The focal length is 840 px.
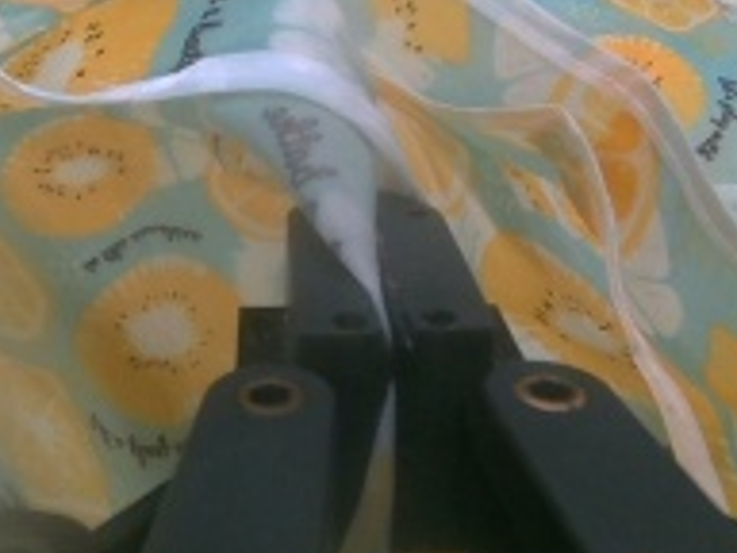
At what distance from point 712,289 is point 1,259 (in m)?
0.159

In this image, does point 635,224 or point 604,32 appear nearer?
point 635,224

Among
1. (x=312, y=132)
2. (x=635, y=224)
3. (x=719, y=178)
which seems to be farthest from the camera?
(x=719, y=178)

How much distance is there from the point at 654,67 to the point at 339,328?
0.714 ft

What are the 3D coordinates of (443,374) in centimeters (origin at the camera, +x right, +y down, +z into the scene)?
(0.7, 0.9, 8.2)

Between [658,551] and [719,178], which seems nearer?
[658,551]

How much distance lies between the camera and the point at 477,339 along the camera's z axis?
8.2cm

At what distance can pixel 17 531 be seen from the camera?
0.193 ft

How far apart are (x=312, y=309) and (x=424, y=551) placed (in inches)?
1.03

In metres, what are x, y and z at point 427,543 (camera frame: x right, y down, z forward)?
(0.006, 0.026, 0.085)

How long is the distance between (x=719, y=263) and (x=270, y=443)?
0.548 ft

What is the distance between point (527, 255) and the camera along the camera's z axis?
194 millimetres

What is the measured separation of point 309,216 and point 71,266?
0.051 meters

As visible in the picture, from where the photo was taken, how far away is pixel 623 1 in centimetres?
29.0

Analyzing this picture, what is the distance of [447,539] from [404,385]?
1.6cm

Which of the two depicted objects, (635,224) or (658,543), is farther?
(635,224)

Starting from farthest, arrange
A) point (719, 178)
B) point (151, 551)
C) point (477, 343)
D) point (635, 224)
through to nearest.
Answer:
point (719, 178) > point (635, 224) > point (477, 343) > point (151, 551)

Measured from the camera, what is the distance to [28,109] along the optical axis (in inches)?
5.01

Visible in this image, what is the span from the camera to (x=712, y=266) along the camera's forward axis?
8.13 inches

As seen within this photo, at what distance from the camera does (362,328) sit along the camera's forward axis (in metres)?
0.083

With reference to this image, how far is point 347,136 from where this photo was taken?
0.393 ft

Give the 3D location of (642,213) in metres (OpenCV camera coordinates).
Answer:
(0.065, -0.016, 0.206)

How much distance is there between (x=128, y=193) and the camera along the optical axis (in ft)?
0.435
